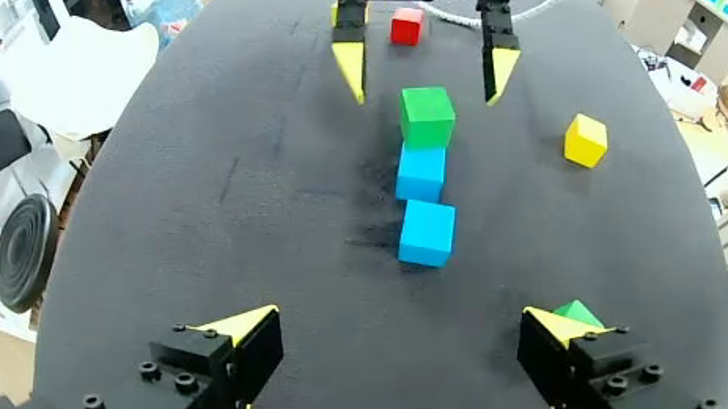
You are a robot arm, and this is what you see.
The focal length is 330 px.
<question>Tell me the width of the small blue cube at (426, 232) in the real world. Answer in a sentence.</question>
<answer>I'd say 3.1 centimeters.</answer>
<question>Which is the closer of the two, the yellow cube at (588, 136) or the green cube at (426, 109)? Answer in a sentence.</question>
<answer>That's the green cube.</answer>
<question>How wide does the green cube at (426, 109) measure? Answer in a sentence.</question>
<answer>My estimate is 3.4 centimeters.</answer>
